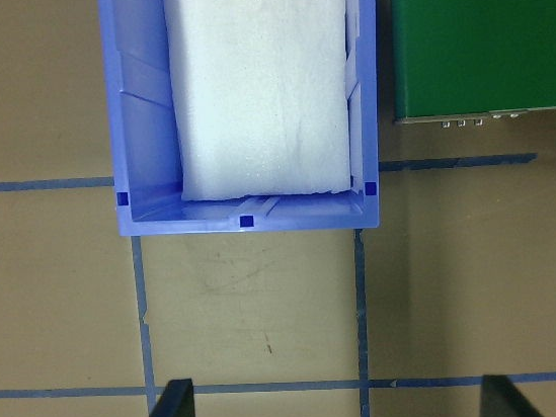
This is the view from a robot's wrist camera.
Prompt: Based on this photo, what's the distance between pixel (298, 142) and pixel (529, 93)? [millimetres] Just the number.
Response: 206

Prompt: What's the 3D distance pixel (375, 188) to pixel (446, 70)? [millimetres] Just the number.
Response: 135

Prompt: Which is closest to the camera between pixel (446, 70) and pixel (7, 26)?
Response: pixel (446, 70)

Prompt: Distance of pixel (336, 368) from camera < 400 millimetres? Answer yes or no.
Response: no

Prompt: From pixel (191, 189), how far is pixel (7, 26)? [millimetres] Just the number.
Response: 259

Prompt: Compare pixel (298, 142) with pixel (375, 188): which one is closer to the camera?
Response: pixel (375, 188)

